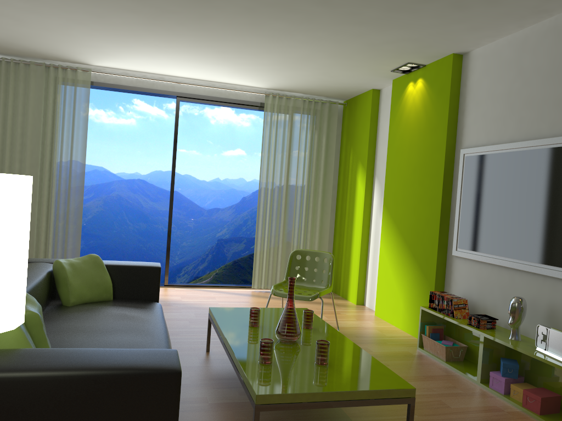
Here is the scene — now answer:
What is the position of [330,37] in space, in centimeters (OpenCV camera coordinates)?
(42, -148, 414)

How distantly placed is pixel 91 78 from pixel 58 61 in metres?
0.39

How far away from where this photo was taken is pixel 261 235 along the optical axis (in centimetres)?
635

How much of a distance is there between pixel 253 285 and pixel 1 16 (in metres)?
4.02

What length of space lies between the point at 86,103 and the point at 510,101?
14.8ft

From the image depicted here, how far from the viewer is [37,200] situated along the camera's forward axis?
18.5 ft

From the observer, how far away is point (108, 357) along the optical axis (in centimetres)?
171

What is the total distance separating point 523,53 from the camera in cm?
365

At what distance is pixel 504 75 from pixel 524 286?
1.65 metres

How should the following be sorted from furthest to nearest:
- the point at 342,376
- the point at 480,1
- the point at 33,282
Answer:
the point at 480,1
the point at 33,282
the point at 342,376

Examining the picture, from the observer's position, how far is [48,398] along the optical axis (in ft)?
5.08

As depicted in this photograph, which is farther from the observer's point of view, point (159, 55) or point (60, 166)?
point (60, 166)

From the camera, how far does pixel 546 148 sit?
334cm

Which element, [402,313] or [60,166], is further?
[60,166]

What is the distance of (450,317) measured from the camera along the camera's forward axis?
3.89m

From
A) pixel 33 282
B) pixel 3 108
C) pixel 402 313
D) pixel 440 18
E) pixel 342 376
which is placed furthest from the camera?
pixel 3 108

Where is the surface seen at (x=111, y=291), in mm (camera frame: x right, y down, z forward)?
(-1273, 607, 3647)

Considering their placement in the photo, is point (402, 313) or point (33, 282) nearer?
point (33, 282)

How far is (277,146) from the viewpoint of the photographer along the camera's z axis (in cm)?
641

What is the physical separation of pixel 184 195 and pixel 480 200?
30.5 feet

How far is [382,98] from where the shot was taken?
583cm

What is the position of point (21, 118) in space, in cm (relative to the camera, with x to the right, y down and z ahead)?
(-297, -105, 557)

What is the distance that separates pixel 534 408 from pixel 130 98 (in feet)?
35.9
